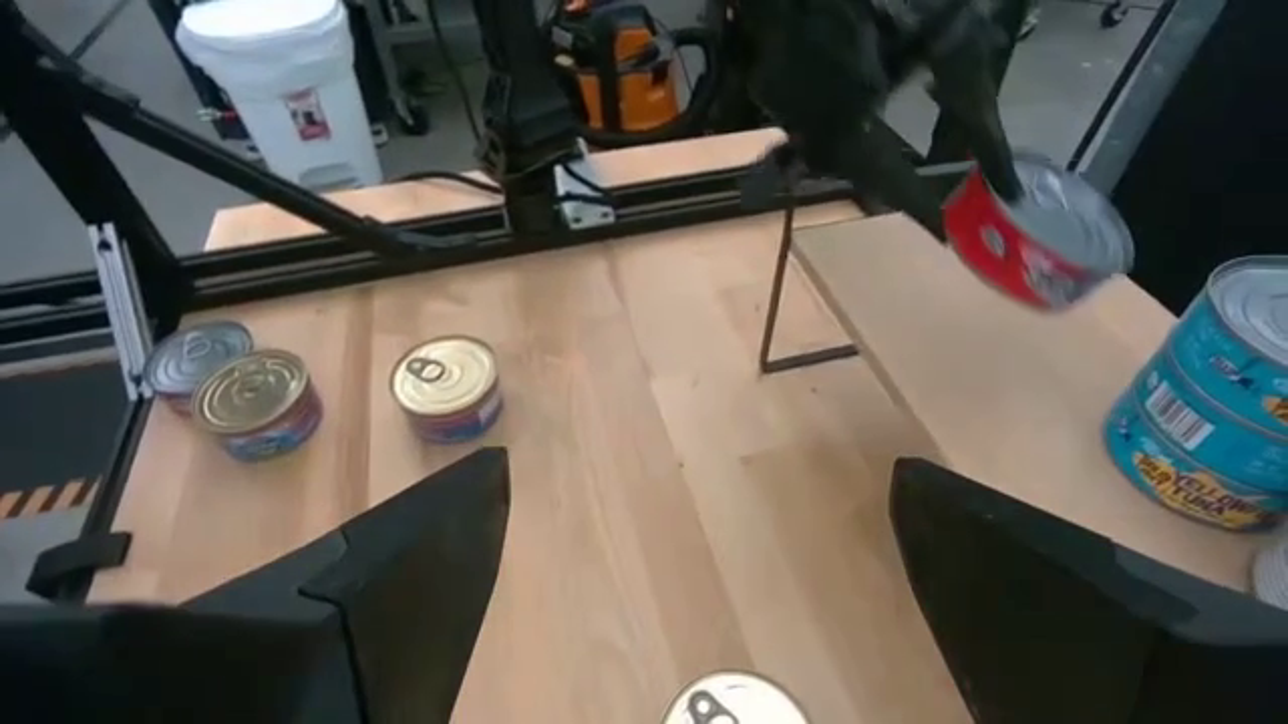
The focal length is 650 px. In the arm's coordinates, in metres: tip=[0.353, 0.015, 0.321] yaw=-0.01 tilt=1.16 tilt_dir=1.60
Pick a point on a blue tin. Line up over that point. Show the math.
Blue tin: pixel (1228, 445)
Going straight down, the gripper lands: below the picture
Offset right in the picture ≈ 0.224 m
Offset up in the picture ≈ 0.105 m
Picture right, in the arm's axes = (cos(yaw), sin(yaw)) = (cos(-0.01), sin(-0.01)) = (1.000, -0.010)
Picture up, in the arm's axes = (-sin(yaw), cos(yaw)) = (0.010, 1.000)
Move = offset right × picture right + offset up × picture up = 0.224 × (1.000, -0.010) + 0.105 × (0.010, 1.000) = (0.225, 0.103) m
Target = tip + move = (0.353, 0.015) + (0.225, 0.103) = (0.578, 0.118) m
Distance to move = √(0.225² + 0.103²) = 0.247 m
Lined up to begin with (within 0.02 m)? 0.247 ≥ 0.02, so no
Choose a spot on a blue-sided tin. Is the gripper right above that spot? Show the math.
Blue-sided tin: pixel (1228, 342)
Going straight down, the gripper lands: below the picture
Offset right in the picture ≈ 0.215 m
Offset up in the picture ≈ 0.126 m
Picture right, in the arm's axes = (cos(yaw), sin(yaw)) = (cos(-0.01), sin(-0.01)) = (1.000, -0.010)
Picture up, in the arm's axes = (-sin(yaw), cos(yaw)) = (0.010, 1.000)
Move = offset right × picture right + offset up × picture up = 0.215 × (1.000, -0.010) + 0.126 × (0.010, 1.000) = (0.216, 0.124) m
Target = tip + move = (0.353, 0.015) + (0.216, 0.124) = (0.569, 0.139) m
Distance to move = √(0.216² + 0.124²) = 0.249 m
Lined up (within 0.02 m)? 0.249 ≥ 0.02, so no
